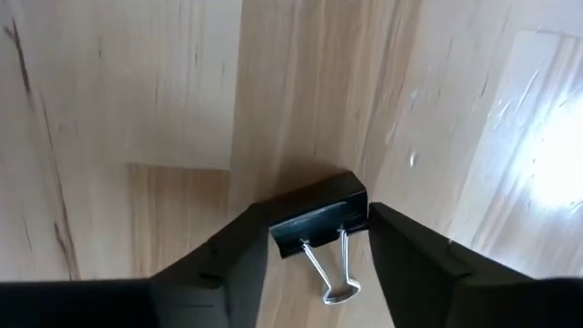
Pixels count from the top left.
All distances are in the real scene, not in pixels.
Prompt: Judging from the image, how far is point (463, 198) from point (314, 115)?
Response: 0.068 m

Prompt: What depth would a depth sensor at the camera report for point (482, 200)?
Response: 0.122 m

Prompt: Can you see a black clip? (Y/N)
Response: Y

